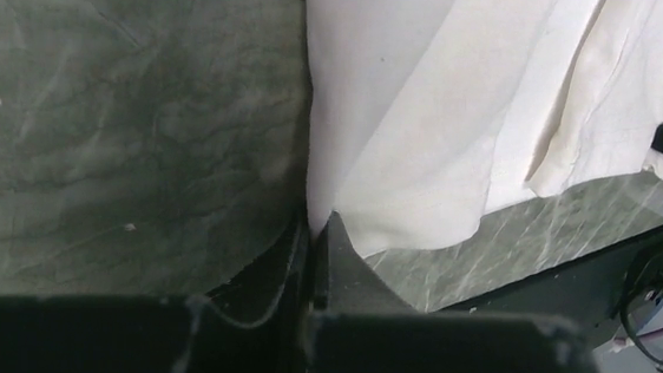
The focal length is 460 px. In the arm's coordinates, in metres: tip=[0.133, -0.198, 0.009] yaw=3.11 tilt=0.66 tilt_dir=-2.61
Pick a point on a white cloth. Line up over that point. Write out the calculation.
White cloth: pixel (507, 28)
Spot straight below the gripper: (312, 213)
Error right in the image ≈ 0.068 m
Error up in the image ≈ 0.054 m
Image right, in the arm's axes = (cos(yaw), sin(yaw)) = (cos(3.11), sin(3.11)) = (-1.000, 0.032)
Image up, in the arm's axes = (-sin(yaw), cos(yaw)) = (-0.032, -1.000)
Move = error right × image right + error up × image up = 0.068 × (-1.000, 0.032) + 0.054 × (-0.032, -1.000) = (-0.070, -0.052) m
Goal = tip + move = (0.133, -0.198) + (-0.070, -0.052) = (0.063, -0.250) m
Length of the move = √((-0.070)² + (-0.052)²) = 0.087 m
Lined up before the move (within 0.02 m)? 0.087 ≥ 0.02, so no
